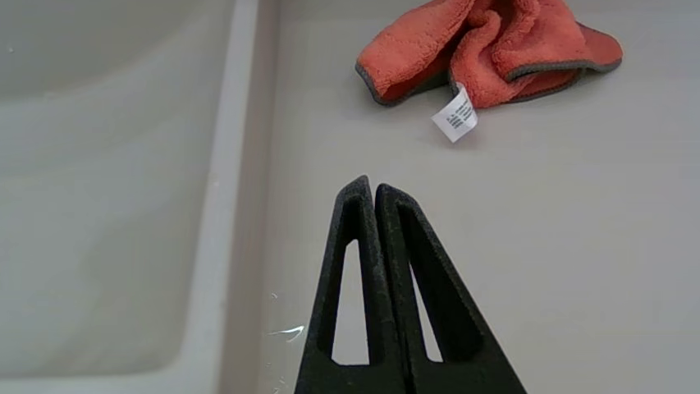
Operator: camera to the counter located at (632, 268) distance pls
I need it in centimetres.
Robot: 26.2 cm
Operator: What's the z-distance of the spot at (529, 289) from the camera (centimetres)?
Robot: 25.7 cm
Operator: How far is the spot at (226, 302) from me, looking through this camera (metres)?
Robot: 0.209 m
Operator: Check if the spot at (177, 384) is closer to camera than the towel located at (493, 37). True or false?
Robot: true
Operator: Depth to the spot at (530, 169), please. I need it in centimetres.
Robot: 29.9 cm
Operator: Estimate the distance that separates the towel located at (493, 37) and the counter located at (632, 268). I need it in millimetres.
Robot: 148 mm
